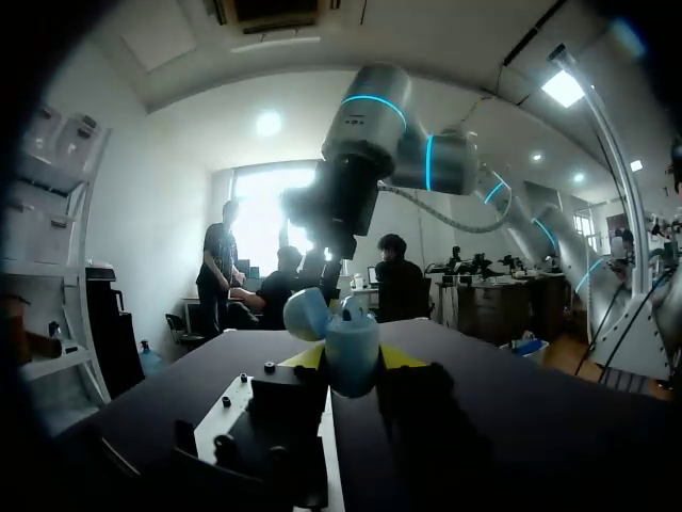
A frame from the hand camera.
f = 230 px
case (x, y):
(x=350, y=354)
